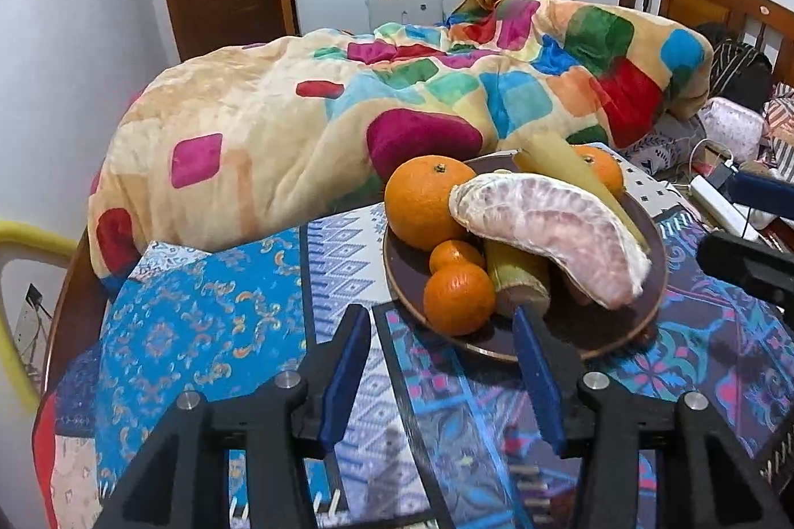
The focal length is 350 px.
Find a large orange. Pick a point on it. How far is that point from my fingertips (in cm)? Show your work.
Where the fingertips would meet: pixel (442, 315), depth ≈ 13.1 cm
Large orange: pixel (418, 189), depth ≈ 21.1 cm
Forward = object depth - fingertip depth = 21.1 - 13.1 = 8.0 cm
Right of the fingertips ≈ -1.5 cm
Down from the fingertips ≈ -5.6 cm
Total distance = √(forward² + right² + down²) = √(8.0² + (-1.5)² + (-5.6)²) = 9.9 cm
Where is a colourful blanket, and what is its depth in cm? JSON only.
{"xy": [249, 142], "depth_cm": 42.8}
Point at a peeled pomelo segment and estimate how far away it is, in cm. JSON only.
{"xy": [539, 214], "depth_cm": 17.6}
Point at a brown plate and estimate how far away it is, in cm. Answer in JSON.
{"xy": [596, 330], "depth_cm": 17.8}
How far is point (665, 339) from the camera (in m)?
0.18
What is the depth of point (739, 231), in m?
0.46
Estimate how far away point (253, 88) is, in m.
0.57
